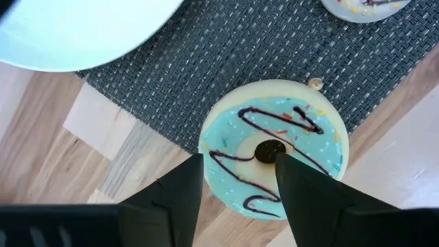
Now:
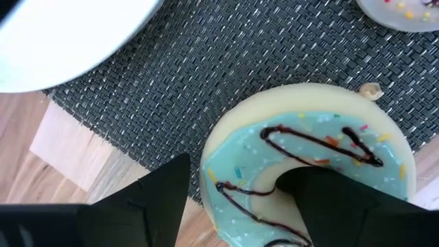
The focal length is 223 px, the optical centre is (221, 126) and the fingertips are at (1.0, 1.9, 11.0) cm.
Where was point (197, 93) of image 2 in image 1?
[206, 73]
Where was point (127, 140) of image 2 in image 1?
[148, 113]
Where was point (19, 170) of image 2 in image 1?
[52, 145]
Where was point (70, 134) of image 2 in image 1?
[100, 110]
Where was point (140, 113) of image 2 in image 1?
[160, 90]
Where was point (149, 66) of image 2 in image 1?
[168, 53]
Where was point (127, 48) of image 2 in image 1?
[151, 38]
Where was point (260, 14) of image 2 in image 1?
[253, 11]
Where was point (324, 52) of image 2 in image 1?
[301, 39]
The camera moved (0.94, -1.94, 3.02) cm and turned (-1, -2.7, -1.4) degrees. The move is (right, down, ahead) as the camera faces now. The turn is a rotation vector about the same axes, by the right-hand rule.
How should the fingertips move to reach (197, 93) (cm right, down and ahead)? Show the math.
In image 1: (206, 73)
Lens distortion: small
Without the rotation = (206, 73) rotated by (1, 2.7, 1.4) degrees = (218, 69)
Parallax in y = 69 − 93 = -24 px
Pixels from centre = 69 − 126 = -57 px
Depth = (focal length × move down − pixels from centre × move ahead) / parallax = (223 × (-1.94) − (-57) × 3.02) / (-24) = (-432.62 − (-172.14)) / (-24) = -260.48 / (-24) = 10.9 cm
Right of the camera = (x − centre x) × depth / focal length = (197 − 221) × 10.9 / 223 = -1.2 cm
Down from the camera = (y − centre y) × depth / focal length = (93 − 126) × 10.9 / 223 = -1.6 cm
Offset = (right, down, depth) − fingertips = (-1.2, -1.6, 10.9) − (1.0, 1.9, 11.0) = (-2.2, -3.5, -0.1) cm
Between the fingers? no
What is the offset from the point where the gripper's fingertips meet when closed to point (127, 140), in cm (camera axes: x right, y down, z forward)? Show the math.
In image 1: (148, 113)
Lens distortion: small
Without the rotation = (148, 113) rotated by (1, 2.7, 1.4) degrees = (160, 108)
Parallax in x = 160 − 127 = 33 px
Pixels from centre = 160 − 221 = -61 px
Depth = (focal length × move right − pixels from centre × move ahead) / parallax = (223 × 0.94 − (-61) × 3.02) / 33 = (209.62 − (-184.22)) / 33 = 393.84 / 33 = 11.9 cm
Right of the camera = (x − centre x) × depth / focal length = (127 − 221) × 11.9 / 223 = -5.0 cm
Down from the camera = (y − centre y) × depth / focal length = (140 − 126) × 11.9 / 223 = 0.7 cm
Offset = (right, down, depth) − fingertips = (-5.0, 0.7, 11.9) − (1.0, 1.9, 11.0) = (-6.0, -1.2, 0.9) cm
Between the fingers? no
